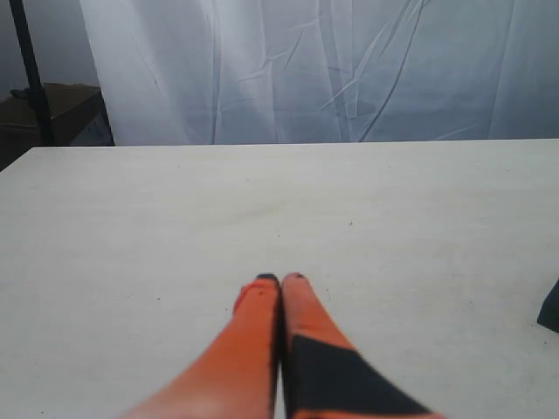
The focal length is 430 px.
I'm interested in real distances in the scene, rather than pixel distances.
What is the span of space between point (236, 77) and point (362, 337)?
55.9cm

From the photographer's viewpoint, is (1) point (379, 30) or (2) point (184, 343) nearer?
(2) point (184, 343)

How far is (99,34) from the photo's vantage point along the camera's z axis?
0.728 metres

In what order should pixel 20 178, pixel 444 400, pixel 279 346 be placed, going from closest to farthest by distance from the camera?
pixel 279 346, pixel 444 400, pixel 20 178

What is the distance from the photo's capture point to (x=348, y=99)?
80.6 cm

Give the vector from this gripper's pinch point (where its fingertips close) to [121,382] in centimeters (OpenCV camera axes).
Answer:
(-11.7, 11.0, 20.0)

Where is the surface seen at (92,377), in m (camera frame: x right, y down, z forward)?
(-0.139, 0.140, 0.324)

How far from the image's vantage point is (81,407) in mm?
304

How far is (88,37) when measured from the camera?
0.727 metres

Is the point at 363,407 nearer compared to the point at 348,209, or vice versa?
the point at 363,407

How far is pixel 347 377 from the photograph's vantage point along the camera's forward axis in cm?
7.1

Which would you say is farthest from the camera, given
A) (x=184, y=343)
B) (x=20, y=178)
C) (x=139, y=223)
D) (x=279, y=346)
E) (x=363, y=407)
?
(x=20, y=178)

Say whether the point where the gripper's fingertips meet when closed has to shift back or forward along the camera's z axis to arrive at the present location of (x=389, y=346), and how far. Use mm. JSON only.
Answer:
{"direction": "forward", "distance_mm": 223}

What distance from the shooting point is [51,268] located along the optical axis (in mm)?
436

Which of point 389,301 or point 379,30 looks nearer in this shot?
point 389,301

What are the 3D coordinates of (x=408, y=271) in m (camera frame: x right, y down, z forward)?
(0.127, 0.079, 0.420)

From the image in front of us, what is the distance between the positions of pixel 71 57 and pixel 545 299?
935 millimetres

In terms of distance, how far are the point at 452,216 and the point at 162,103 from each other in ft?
1.756

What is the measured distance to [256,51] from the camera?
76.3cm

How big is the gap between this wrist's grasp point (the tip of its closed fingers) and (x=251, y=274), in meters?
0.306

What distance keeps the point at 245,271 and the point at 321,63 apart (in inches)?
18.91

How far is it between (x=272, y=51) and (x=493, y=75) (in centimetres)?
39.3

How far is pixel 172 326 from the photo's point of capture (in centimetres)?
36.5

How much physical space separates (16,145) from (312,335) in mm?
896

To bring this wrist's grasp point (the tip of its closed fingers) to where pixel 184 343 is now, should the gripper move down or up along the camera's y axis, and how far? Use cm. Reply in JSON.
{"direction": "down", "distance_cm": 9.2}

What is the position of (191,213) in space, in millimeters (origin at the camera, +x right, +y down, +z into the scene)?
(-104, 28, 520)

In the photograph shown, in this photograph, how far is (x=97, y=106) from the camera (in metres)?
0.932
